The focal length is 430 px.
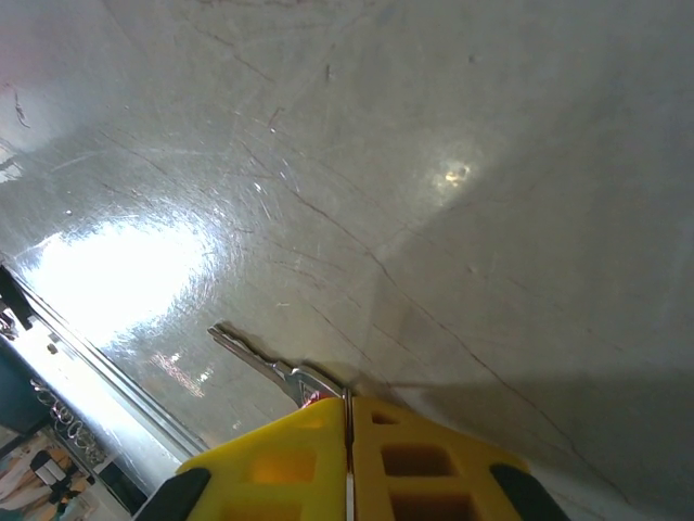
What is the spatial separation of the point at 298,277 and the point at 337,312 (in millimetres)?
10

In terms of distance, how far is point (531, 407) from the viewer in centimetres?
6.6

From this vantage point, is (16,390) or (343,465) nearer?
(343,465)

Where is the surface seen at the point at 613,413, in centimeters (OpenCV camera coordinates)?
(3.7, 2.1, 5.8)

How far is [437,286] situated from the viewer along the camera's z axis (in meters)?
0.064

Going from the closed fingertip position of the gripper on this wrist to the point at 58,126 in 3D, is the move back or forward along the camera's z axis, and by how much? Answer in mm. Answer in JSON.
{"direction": "forward", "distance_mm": 20}

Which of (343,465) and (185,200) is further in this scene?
(185,200)

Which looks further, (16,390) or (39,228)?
(16,390)

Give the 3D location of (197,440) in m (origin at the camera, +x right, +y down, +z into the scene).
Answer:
(-0.078, 0.096, 0.229)

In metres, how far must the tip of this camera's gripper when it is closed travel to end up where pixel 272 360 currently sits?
0.030

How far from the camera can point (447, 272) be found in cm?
6.2

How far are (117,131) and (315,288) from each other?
0.191 ft

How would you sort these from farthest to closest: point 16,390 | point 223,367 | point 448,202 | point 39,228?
point 16,390 → point 39,228 → point 223,367 → point 448,202

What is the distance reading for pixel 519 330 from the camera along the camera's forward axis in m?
0.060

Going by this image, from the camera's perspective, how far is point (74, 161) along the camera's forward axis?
119mm

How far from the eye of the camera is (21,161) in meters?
0.146

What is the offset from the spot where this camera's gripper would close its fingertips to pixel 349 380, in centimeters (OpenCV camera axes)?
(0.0, -0.9, 0.2)

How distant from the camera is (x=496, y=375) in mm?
67

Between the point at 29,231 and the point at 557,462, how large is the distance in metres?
0.224

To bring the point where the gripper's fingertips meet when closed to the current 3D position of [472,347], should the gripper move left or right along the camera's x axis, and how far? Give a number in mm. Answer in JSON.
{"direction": "right", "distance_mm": 19}

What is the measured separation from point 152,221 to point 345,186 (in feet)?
0.224

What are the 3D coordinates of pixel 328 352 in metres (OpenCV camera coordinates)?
(-0.003, 0.020, 0.094)

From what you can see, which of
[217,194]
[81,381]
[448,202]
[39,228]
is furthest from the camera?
[81,381]

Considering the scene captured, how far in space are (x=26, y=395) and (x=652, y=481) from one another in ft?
2.860

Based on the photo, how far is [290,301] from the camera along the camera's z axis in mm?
91

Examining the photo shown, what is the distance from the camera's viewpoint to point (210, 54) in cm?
6.5

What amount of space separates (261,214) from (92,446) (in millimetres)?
718
